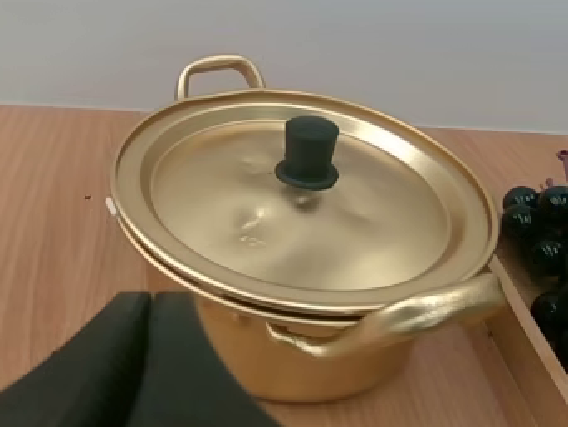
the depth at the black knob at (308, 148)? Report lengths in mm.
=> Roughly 277 millimetres.
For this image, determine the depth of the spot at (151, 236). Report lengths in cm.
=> Approximately 25.2 centimetres.
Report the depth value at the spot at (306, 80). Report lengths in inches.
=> Its depth is about 19.4 inches.
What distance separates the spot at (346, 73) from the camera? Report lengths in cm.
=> The spot at (346, 73) sits about 49.2 centimetres away.
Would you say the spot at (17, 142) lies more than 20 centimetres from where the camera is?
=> Yep
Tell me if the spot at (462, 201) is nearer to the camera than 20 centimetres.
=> Nope
